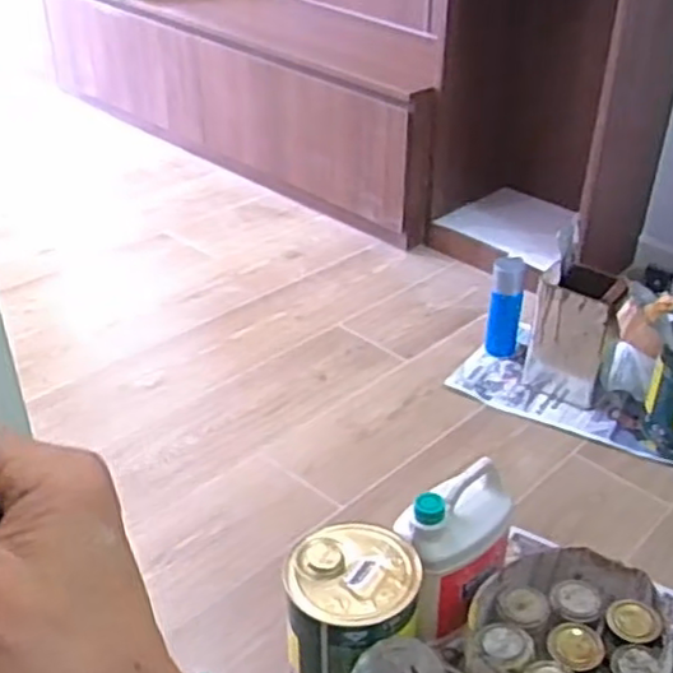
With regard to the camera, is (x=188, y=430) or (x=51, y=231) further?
(x=51, y=231)

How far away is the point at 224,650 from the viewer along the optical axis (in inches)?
46.05

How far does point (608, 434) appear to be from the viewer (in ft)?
5.12

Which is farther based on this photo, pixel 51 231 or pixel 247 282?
pixel 51 231

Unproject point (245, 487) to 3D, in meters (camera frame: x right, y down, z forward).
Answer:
(-0.148, 0.250, 1.406)

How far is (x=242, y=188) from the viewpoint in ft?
8.16

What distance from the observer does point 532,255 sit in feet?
6.56

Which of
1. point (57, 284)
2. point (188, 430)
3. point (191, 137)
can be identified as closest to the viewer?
point (188, 430)

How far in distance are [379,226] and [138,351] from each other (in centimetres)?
75.4

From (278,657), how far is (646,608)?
0.51 metres

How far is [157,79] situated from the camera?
2.66 metres

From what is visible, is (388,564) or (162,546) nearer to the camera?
(388,564)

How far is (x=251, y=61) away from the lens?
2.32 m

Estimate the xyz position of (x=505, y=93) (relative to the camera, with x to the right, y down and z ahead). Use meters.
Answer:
(0.401, -0.570, 2.000)

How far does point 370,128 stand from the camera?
6.798 feet

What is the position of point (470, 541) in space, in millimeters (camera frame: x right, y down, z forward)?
(174, 266, 1068)

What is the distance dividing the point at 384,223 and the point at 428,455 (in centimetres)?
85.9

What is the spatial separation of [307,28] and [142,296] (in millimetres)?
907

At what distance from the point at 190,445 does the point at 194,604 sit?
0.31m

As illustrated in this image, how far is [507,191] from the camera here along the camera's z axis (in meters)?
1.99

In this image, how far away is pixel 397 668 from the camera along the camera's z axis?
2.586ft

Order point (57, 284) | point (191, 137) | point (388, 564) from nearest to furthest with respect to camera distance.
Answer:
point (388, 564) → point (57, 284) → point (191, 137)

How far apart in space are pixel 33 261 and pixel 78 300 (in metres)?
0.22
